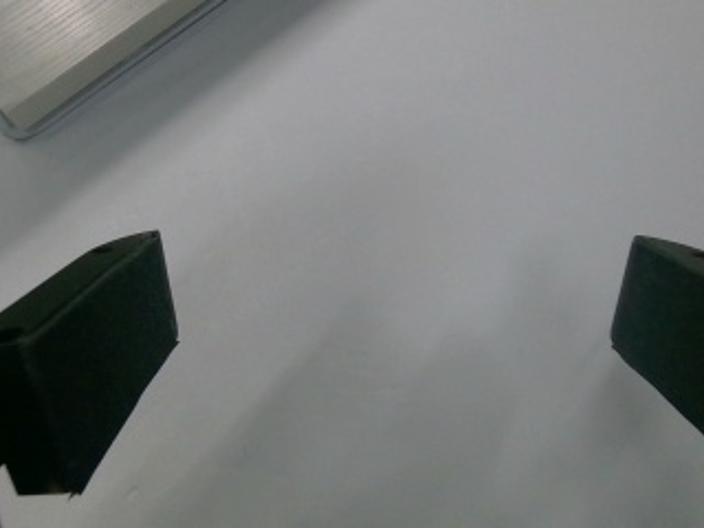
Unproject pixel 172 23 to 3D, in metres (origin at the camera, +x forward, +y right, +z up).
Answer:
(0.199, -0.075, 0.101)

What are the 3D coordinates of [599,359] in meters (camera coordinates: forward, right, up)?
(0.119, 0.063, -0.024)

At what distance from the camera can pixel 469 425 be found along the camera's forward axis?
0.382 ft

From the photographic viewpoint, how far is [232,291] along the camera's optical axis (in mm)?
144

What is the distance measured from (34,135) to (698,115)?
0.787 feet

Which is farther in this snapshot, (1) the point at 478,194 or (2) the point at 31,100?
(2) the point at 31,100

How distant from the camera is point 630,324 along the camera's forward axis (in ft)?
0.30

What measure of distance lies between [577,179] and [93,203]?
0.535 ft

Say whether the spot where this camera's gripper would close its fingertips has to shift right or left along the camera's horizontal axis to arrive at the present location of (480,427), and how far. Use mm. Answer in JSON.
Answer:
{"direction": "right", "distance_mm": 19}

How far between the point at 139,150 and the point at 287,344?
3.92 inches

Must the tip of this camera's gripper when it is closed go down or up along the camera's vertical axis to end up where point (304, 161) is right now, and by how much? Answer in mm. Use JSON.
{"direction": "up", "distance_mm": 42}

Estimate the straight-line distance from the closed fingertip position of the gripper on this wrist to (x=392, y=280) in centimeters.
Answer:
2.6

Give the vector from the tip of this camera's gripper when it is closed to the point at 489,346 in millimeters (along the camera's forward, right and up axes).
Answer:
(13, 24, -15)

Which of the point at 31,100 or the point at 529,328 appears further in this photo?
the point at 31,100

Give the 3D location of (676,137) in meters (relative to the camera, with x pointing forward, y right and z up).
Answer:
(0.148, 0.103, 0.040)

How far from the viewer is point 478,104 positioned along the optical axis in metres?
0.17

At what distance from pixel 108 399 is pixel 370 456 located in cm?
6.5

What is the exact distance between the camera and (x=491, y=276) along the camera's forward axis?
0.442ft

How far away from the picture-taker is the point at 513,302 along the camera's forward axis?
0.13 m

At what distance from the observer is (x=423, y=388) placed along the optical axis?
123mm

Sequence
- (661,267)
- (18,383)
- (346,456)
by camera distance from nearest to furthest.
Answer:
(18,383) < (661,267) < (346,456)

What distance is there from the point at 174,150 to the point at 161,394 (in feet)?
0.30

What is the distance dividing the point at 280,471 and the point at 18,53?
0.19 m

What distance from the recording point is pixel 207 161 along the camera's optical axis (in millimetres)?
171

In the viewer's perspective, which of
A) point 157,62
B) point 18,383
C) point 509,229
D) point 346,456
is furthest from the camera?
point 157,62

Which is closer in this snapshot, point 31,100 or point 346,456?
point 346,456

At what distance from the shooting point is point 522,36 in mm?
178
